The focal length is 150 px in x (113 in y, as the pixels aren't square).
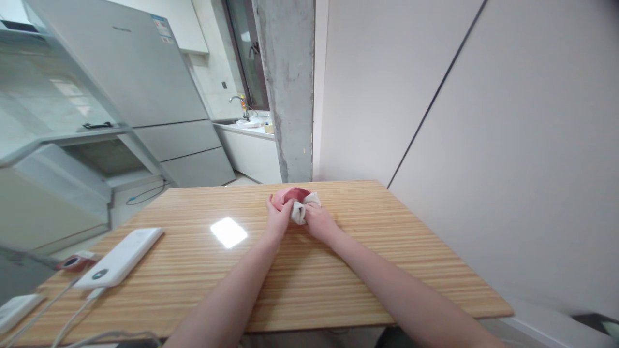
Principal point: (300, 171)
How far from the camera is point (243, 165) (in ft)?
5.510

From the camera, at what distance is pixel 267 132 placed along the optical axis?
103.6 cm

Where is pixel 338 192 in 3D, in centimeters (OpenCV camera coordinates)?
(14.0, 10.0, 54.6)

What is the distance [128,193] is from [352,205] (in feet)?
8.502

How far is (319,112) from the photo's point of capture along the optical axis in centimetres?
63.8

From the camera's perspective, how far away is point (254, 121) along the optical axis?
1270 mm

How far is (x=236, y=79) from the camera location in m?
1.735

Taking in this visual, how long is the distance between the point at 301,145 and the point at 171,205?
62.2cm

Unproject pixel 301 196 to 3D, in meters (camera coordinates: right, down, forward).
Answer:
(0.005, 0.096, 0.442)

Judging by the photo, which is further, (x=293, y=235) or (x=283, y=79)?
(x=283, y=79)

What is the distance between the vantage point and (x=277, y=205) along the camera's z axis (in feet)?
1.264

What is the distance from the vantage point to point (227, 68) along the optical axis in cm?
169.5

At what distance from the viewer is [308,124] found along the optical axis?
2.100ft

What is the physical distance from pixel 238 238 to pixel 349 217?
33.3cm

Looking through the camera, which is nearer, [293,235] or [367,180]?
[293,235]

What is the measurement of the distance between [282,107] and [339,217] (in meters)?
0.651

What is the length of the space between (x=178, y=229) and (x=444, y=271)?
2.199ft

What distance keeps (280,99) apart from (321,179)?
577 millimetres

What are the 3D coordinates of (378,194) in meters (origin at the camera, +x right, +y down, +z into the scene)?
(0.279, 0.106, 0.526)

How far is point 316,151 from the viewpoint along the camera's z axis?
0.782 meters
